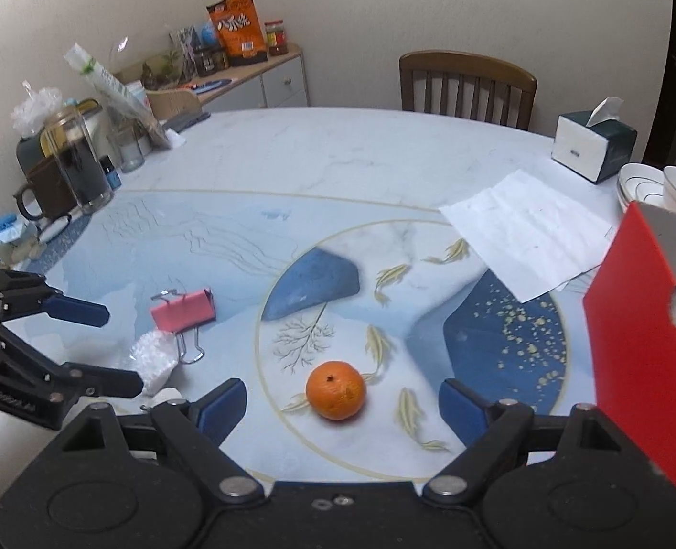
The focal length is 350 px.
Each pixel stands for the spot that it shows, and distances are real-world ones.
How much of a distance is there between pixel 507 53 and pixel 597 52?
32.4 cm

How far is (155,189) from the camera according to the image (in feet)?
1.559

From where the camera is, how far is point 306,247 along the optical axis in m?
0.337

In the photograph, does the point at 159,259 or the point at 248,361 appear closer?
the point at 248,361

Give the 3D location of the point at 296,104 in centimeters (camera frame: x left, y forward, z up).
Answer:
(14.9, 116.5, 60.8)

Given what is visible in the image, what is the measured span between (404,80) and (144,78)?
808 millimetres

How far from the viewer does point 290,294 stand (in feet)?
0.972

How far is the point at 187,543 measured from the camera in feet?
0.124

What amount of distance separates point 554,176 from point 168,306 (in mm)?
482

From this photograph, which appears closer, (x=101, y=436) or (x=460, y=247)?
(x=101, y=436)

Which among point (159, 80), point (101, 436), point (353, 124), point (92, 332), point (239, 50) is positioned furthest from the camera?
point (239, 50)

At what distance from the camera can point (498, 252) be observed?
308mm

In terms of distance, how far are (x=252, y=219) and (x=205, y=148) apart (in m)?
0.271

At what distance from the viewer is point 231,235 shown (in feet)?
1.194

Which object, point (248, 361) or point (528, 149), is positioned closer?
point (248, 361)

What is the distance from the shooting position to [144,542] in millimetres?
35

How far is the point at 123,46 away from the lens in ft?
2.278

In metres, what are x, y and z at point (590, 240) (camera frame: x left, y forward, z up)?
(-0.268, 0.310, 0.042)

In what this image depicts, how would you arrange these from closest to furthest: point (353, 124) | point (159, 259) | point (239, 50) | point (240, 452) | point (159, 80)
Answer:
point (240, 452) → point (159, 259) → point (353, 124) → point (159, 80) → point (239, 50)

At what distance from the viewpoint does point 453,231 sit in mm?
337

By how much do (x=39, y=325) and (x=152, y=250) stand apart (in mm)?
170

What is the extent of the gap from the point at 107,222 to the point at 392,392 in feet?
1.477

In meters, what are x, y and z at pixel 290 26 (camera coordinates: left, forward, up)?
(0.173, 1.055, 0.900)
